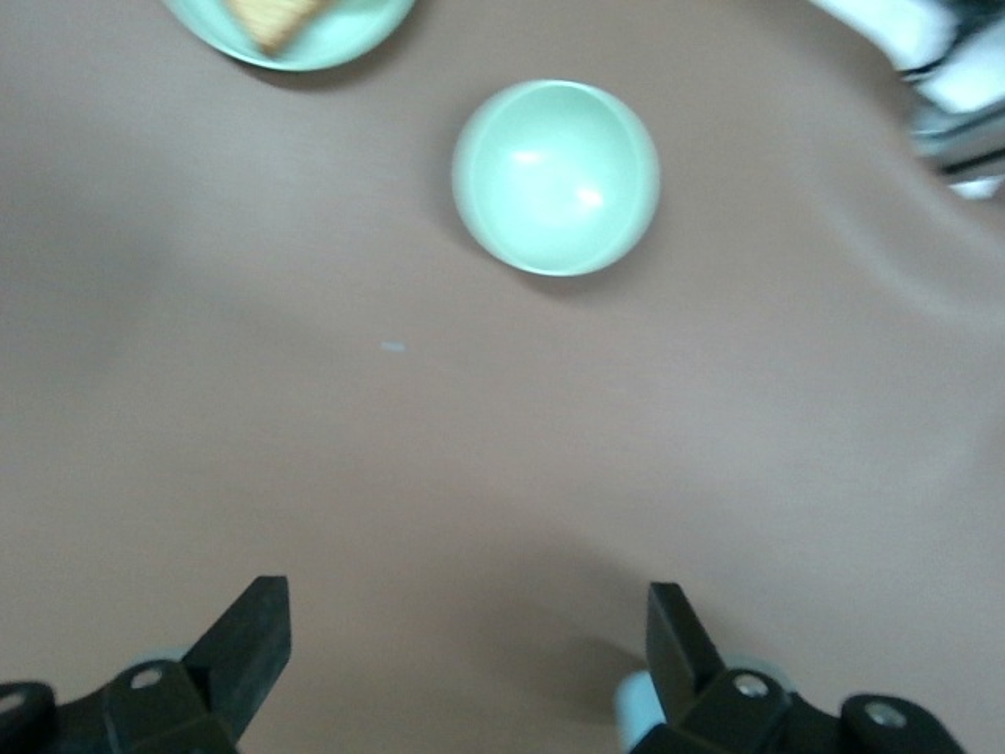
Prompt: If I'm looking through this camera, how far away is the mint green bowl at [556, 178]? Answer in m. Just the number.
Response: 0.465

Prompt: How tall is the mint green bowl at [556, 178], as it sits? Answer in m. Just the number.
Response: 0.050

